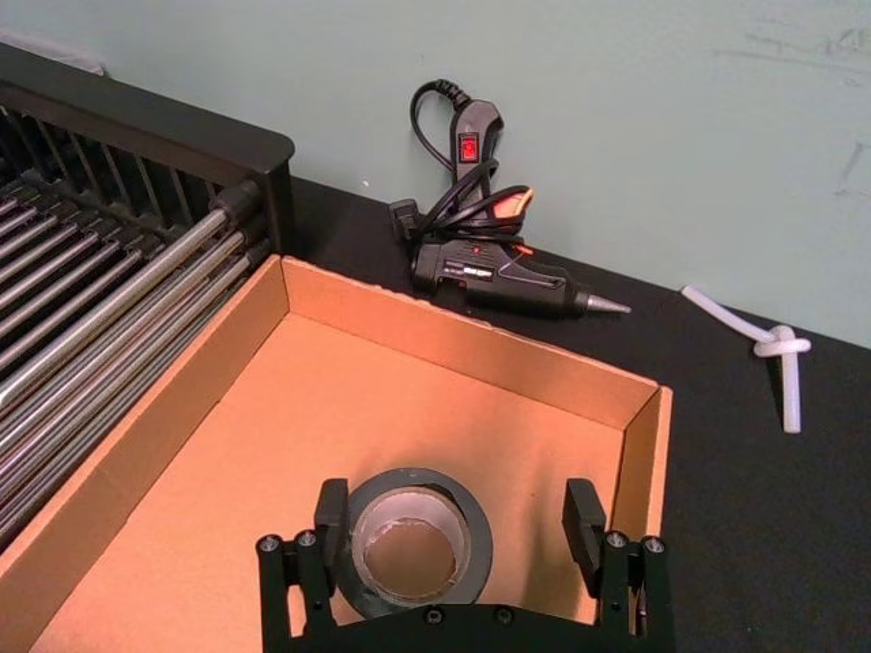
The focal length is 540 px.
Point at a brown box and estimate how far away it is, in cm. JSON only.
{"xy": [324, 374], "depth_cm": 27.4}
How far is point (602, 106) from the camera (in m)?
0.27
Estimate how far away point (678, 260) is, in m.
0.32
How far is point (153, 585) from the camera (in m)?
0.20
